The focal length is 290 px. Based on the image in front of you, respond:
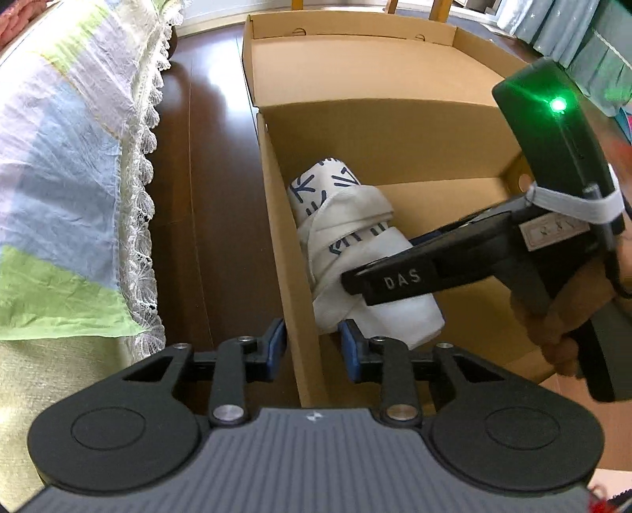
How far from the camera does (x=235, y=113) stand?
1.940ft

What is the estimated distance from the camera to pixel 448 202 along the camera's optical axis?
1.012 ft

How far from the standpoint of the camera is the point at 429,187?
0.313m

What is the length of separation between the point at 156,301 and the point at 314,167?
0.201m

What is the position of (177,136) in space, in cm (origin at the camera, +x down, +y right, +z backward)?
(-27.0, -31.0, -55.7)

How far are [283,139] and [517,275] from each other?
0.632 ft

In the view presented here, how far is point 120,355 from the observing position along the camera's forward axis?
0.194m

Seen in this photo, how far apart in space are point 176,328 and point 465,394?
43.7 cm

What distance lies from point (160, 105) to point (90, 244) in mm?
611

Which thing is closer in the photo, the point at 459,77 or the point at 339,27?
the point at 459,77

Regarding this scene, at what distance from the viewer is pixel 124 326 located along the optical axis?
18.5cm

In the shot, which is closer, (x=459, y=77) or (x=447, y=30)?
(x=459, y=77)

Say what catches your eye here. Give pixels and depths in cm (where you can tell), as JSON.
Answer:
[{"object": "white shopping bag", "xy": [344, 221], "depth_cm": 21.6}, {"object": "cardboard box", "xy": [284, 221]}, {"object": "patchwork bedspread", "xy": [71, 178], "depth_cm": 16.0}]

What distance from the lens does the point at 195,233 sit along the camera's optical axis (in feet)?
1.548

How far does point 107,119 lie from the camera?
22.1 cm

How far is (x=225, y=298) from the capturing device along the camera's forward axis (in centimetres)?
43.6

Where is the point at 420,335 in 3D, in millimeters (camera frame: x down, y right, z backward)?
(55, 73, -200)

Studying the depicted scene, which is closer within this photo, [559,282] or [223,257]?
[559,282]
